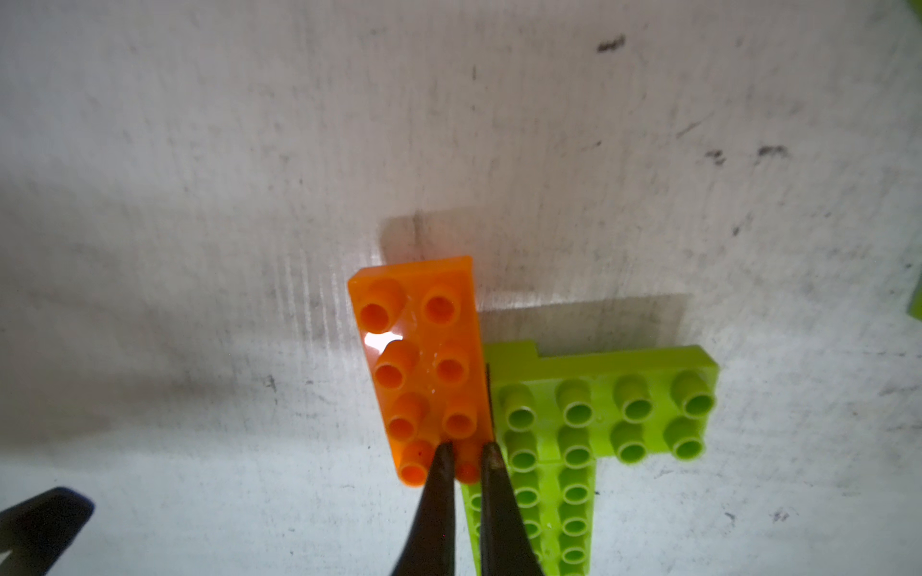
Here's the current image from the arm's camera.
Would pulling the orange brick near (x=414, y=308) toward the small green brick near (x=555, y=490) mean dragging it to the left in the image?
Answer:
no
If this photo were turned upside down, would the top lime-green brick near (x=625, y=404) show up to the right or left of the orange brick near (x=414, y=308)?
Answer:
left
Annotating this image, I draw a line starting at the gripper and ending at the top lime-green brick near (x=625, y=404). Does it head right or left?
Answer:
right
